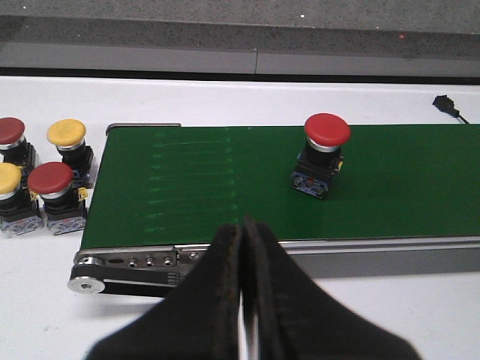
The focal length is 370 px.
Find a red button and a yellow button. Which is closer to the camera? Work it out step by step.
Red button: at (327, 129), depth ~ 30.7 cm
Yellow button: at (65, 133), depth ~ 38.1 cm
Depths: 30.7 < 38.1
Closer: red button
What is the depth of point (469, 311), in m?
0.353
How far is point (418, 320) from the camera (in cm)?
34.5
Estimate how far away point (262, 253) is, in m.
0.095
